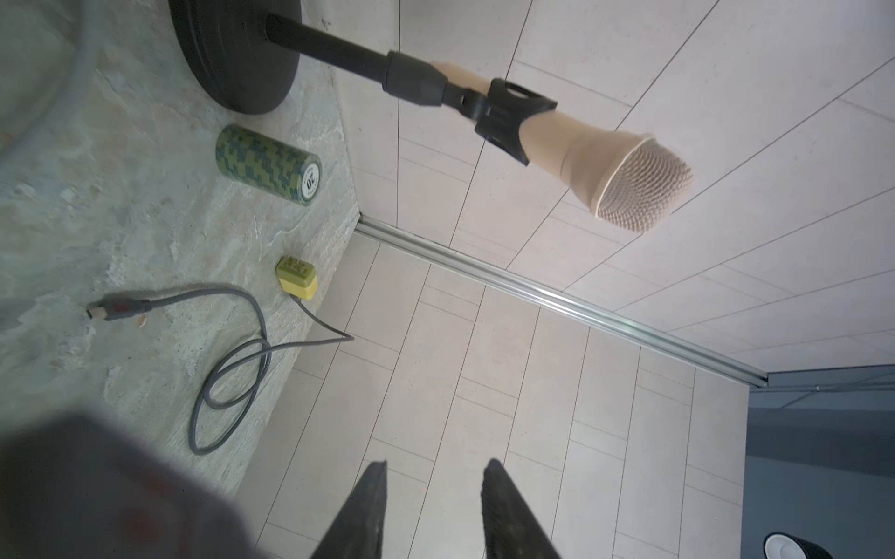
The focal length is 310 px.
the green chip roll @ 268,165 est. width (inches)	1.4
measured depth of the yellow charger @ 295,275 (inches)	14.5
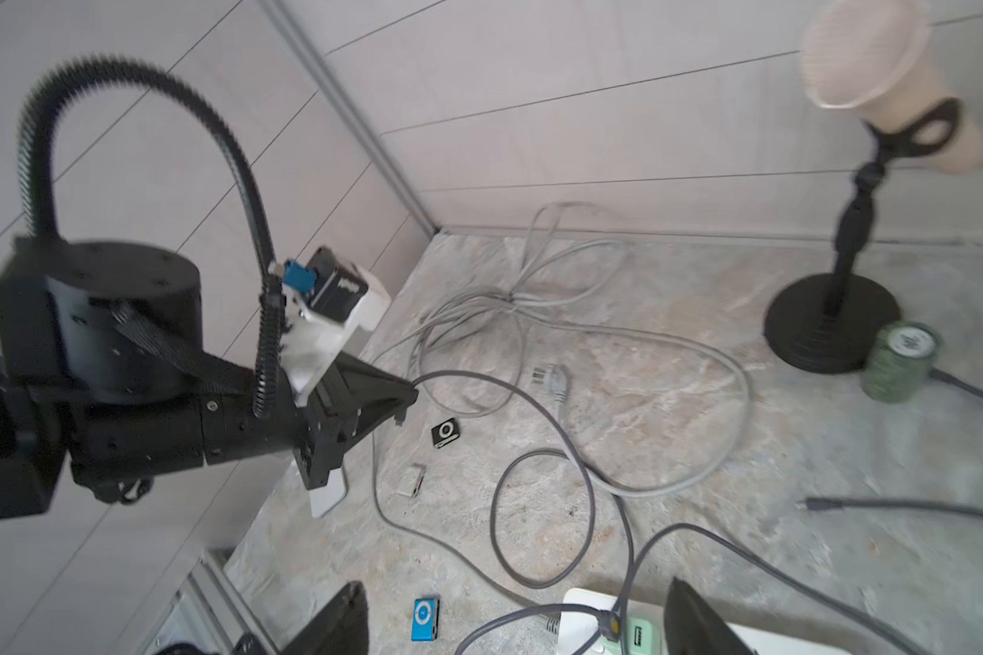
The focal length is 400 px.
measured depth of the green roll @ 898,363 (inches)	13.1
